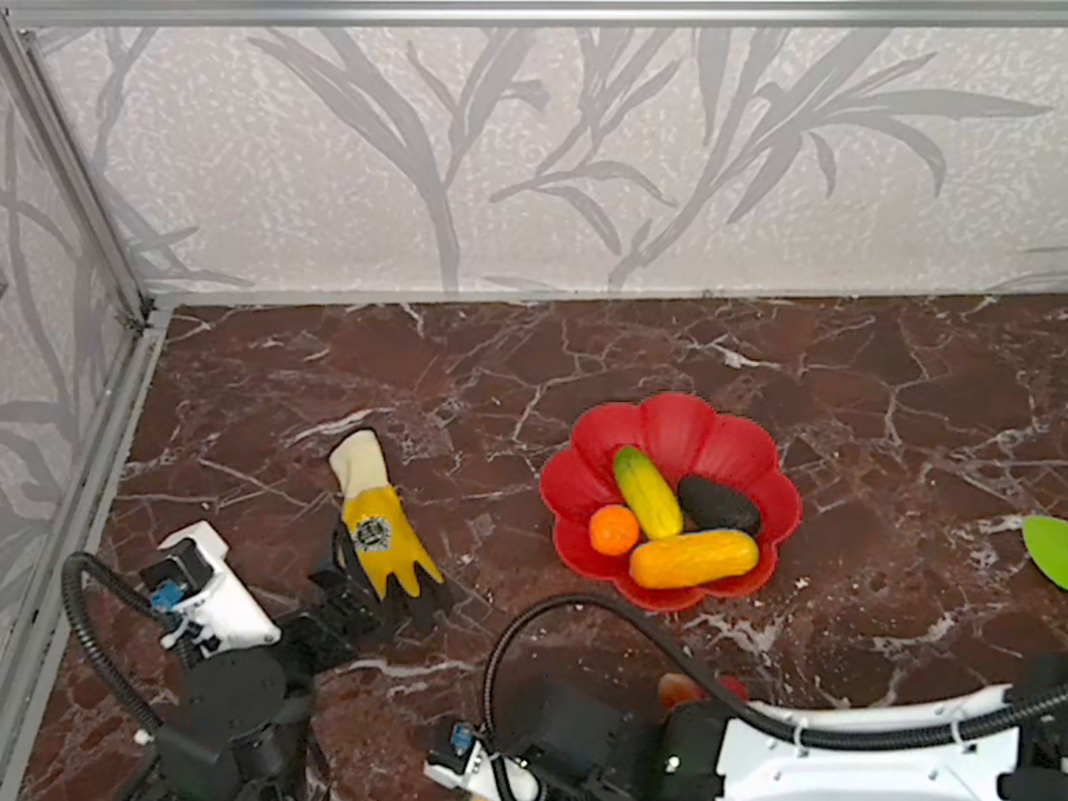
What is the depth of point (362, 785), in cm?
87.2
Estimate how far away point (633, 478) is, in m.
1.02
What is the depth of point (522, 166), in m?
1.14
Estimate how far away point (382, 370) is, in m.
1.17
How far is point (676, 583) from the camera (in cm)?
96.1
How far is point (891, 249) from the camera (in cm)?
124.2
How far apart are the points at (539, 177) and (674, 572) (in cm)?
46.9
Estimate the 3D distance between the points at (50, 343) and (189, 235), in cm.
19.9
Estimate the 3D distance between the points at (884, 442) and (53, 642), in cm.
86.8
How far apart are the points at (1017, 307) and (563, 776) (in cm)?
88.0
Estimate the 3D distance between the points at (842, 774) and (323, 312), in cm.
87.3
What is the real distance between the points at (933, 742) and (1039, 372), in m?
0.78
